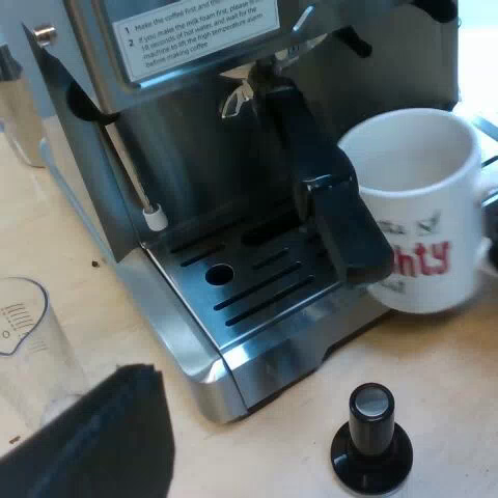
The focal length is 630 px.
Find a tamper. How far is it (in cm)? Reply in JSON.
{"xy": [371, 431], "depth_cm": 33.6}
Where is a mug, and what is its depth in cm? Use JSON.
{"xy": [420, 209], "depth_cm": 32.3}
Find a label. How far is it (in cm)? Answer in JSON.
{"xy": [197, 31], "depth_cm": 24.9}
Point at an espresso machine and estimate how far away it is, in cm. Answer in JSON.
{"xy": [187, 135], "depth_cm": 39.5}
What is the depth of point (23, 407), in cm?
36.0
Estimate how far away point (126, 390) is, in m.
0.102
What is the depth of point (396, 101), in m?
0.500
